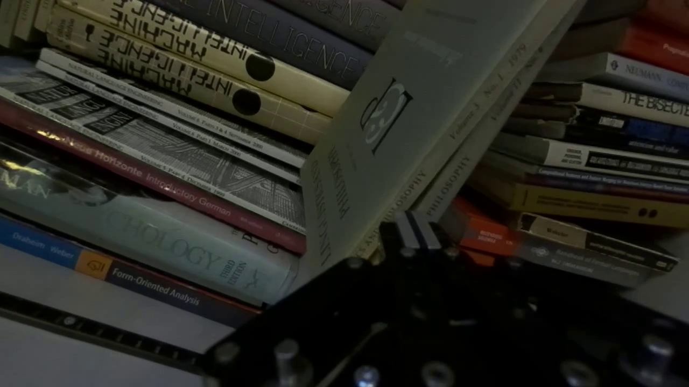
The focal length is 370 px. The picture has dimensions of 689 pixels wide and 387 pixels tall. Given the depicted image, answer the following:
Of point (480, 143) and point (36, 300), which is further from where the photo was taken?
point (36, 300)

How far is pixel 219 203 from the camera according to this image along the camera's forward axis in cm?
28.6

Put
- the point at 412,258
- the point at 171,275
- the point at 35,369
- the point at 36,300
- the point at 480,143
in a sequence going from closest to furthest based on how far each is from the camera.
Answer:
the point at 412,258 < the point at 480,143 < the point at 35,369 < the point at 36,300 < the point at 171,275

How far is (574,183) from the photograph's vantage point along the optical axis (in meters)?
0.366

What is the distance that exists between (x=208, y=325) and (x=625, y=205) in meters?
0.432

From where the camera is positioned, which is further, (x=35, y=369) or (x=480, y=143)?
(x=35, y=369)

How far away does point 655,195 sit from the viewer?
1.263 feet

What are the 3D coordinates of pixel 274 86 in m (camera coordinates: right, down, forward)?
(-0.054, -0.090, 0.309)

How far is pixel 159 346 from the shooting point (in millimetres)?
283

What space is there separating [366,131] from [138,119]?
19.5 cm

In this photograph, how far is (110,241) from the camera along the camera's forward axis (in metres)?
0.282

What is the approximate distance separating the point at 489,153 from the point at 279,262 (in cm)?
27.8

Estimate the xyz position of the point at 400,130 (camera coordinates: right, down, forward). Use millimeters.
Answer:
(34, -34, 202)

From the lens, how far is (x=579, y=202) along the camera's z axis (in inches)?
14.83

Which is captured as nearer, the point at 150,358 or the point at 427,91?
the point at 427,91

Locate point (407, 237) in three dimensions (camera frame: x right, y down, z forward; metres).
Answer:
(0.025, 0.017, 0.137)

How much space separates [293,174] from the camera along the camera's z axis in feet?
1.078

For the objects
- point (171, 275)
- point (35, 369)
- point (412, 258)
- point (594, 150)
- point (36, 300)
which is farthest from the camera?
point (594, 150)

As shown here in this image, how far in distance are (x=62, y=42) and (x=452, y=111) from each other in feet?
0.976

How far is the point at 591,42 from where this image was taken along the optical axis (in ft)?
1.187

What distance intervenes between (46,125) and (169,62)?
3.80 inches

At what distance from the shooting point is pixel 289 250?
0.311 metres

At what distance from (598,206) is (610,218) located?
2.2 centimetres
